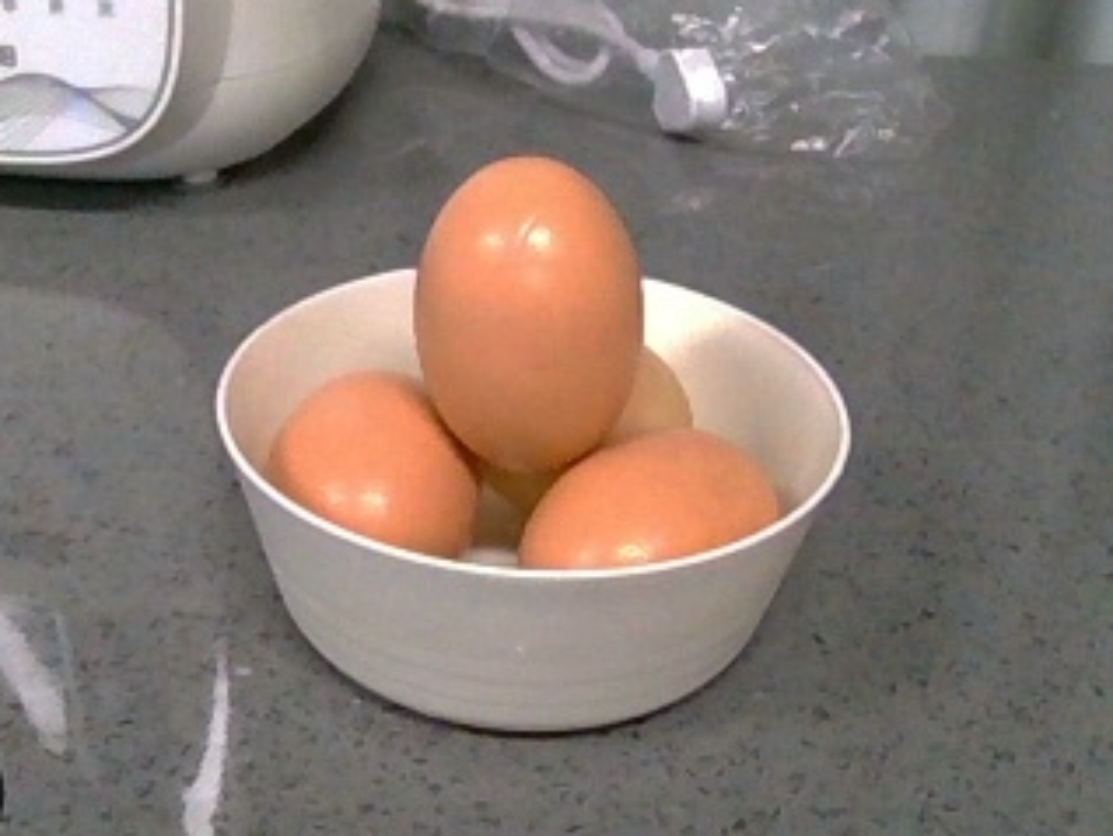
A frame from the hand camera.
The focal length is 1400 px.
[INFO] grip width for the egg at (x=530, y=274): 4 centimetres
